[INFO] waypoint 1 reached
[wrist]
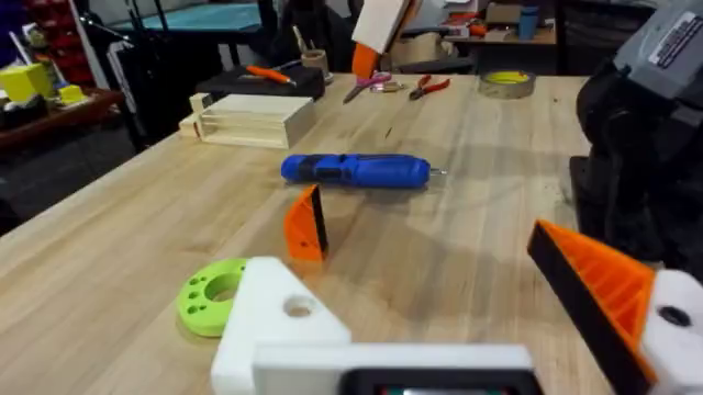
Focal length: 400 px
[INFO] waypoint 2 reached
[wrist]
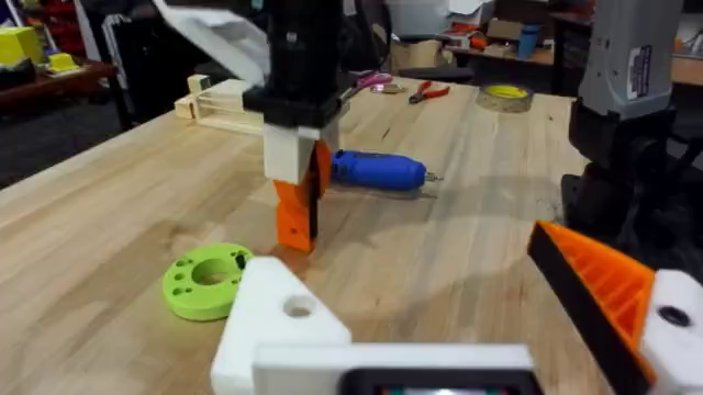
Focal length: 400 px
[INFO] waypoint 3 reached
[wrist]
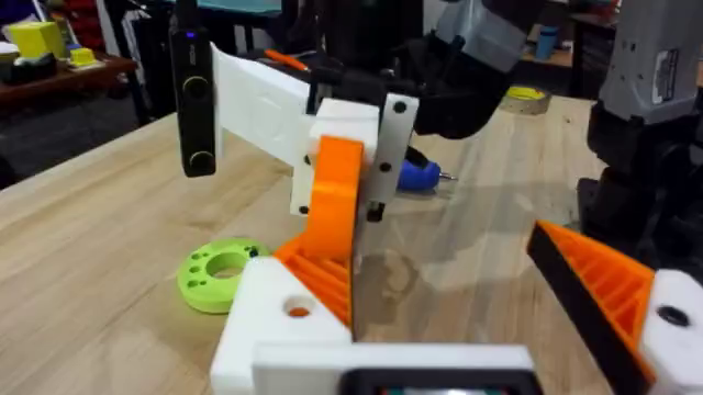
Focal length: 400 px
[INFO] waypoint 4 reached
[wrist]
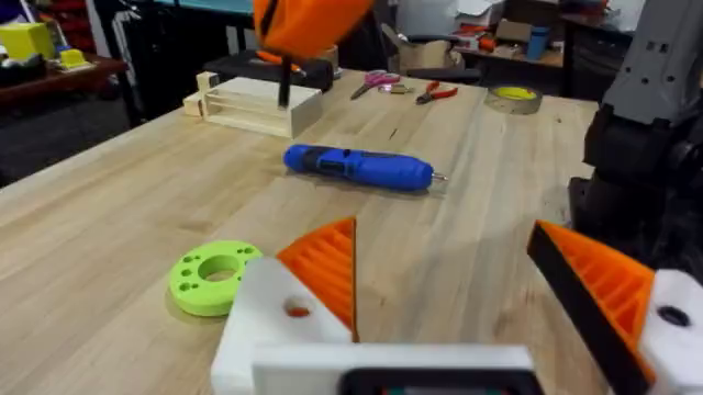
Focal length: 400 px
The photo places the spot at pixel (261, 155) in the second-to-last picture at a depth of 618 mm.
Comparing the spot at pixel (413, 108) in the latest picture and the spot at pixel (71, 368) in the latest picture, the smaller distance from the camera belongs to the spot at pixel (71, 368) in the latest picture.
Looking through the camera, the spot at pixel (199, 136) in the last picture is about 676 mm away.
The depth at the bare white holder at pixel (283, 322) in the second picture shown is 128 mm.
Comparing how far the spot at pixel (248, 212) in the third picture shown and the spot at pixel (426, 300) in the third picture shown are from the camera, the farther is the spot at pixel (248, 212) in the third picture shown.
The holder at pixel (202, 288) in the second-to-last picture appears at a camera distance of 356 mm.
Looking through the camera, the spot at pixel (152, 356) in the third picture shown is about 320 mm away.
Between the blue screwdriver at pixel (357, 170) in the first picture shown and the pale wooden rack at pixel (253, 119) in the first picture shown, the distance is 266 mm.
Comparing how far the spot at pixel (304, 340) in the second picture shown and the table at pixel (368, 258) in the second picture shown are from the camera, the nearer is the spot at pixel (304, 340) in the second picture shown.
